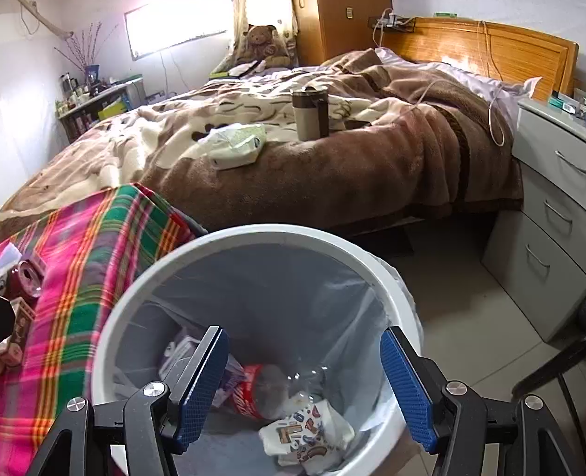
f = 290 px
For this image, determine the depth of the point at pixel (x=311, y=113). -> 22.5 in
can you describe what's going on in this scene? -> a black two-part gripper is in the foreground of a bedroom, over a round grey container with a white rim and some packaging at the bottom. behind it is a bed with a brown blanket, with a dark cylinder and a pale green packet on top. there's a plaid cloth on the left, white drawers on the right and a teddy bear in the background.
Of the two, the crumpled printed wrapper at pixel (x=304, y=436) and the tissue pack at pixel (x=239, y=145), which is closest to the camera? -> The crumpled printed wrapper
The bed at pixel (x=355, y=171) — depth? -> 21.1 in
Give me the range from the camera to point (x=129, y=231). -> 13.3 in
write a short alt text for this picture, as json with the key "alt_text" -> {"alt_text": "a black gripper over a round tub with a few bits of packaging inside, in a bedroom"}
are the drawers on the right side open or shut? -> the drawers on the right are shut.
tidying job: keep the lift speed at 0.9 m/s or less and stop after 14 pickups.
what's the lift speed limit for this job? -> the lift speed limit is 0.9 m/s.
